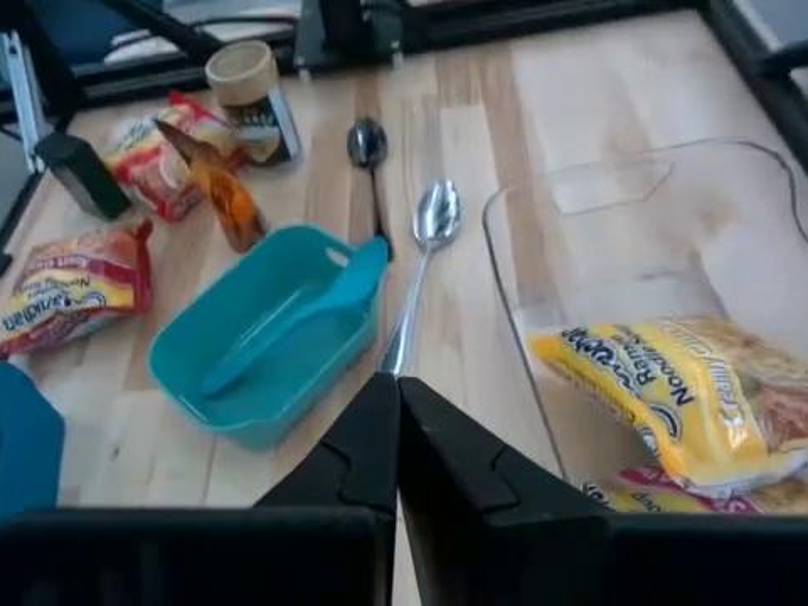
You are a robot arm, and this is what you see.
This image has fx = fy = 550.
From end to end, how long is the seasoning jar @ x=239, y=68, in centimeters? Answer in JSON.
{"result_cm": 10.9}
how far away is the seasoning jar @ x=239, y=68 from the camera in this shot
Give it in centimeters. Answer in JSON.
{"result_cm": 48.8}
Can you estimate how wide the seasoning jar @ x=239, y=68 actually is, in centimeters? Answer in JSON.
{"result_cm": 5.2}
